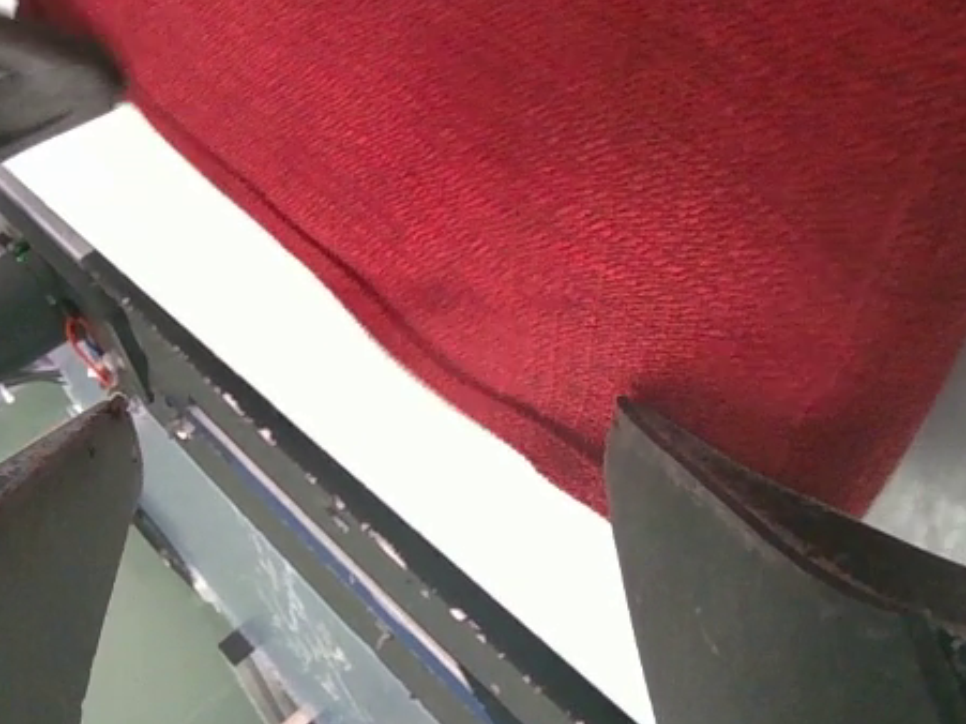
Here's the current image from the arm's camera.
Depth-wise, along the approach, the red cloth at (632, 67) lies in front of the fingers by 1 centimeter.
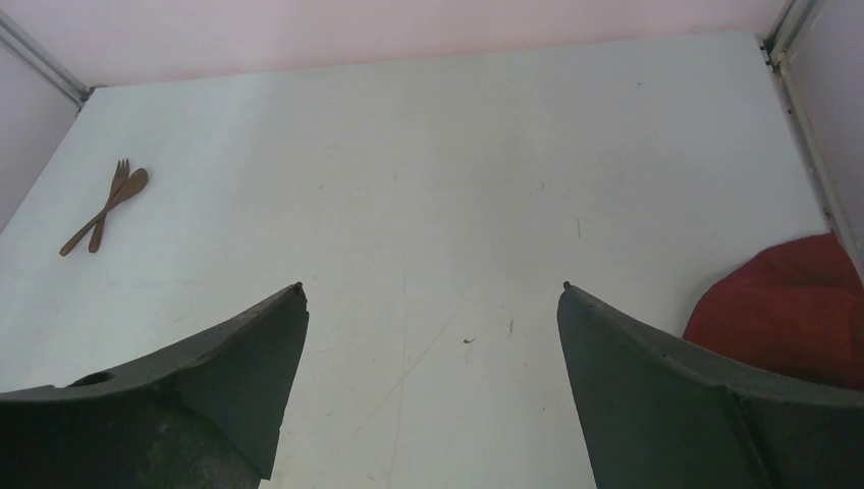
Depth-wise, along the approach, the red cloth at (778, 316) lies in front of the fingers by 11 centimeters.
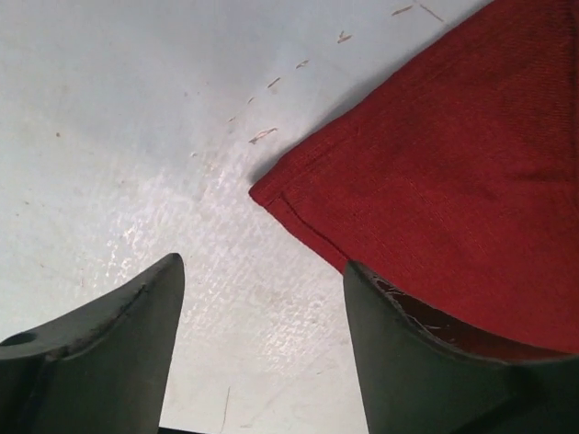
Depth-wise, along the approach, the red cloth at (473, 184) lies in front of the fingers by 4 centimeters.
